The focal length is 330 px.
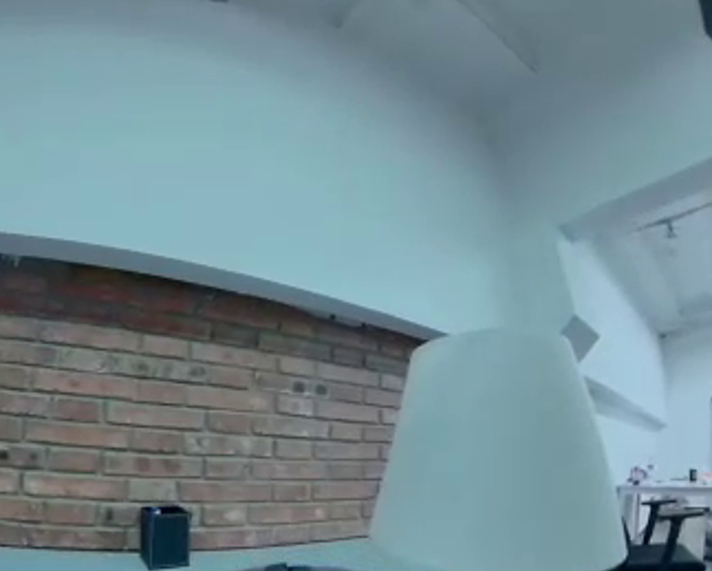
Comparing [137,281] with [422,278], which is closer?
[137,281]

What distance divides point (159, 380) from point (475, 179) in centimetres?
175.5

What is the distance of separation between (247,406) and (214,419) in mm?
98

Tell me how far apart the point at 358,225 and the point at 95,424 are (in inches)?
37.17

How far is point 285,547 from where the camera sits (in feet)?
2.176

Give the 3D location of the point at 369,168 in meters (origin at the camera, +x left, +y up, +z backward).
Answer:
(-0.054, 0.434, -1.293)

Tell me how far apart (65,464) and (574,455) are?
877mm

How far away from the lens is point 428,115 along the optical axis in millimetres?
1826

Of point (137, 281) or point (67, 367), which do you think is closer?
point (67, 367)

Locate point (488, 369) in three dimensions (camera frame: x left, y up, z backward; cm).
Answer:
(-9.9, -5.7, -24.0)

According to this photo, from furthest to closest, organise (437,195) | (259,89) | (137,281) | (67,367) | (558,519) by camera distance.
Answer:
(437,195), (259,89), (137,281), (67,367), (558,519)

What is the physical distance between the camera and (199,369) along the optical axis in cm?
76.3

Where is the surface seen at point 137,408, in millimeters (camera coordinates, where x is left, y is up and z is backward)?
(509, -263, -632)

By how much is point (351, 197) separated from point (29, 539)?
4.332ft

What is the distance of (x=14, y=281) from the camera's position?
0.578 metres

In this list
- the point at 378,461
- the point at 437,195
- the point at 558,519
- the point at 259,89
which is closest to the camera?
the point at 558,519

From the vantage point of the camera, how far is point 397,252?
118.8 centimetres

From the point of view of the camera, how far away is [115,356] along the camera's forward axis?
65.5 centimetres

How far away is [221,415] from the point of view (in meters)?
0.744

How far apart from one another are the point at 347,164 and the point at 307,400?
827mm

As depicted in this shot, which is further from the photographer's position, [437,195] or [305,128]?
[437,195]

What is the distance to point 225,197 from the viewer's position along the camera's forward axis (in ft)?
2.860

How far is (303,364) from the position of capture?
94.9 centimetres
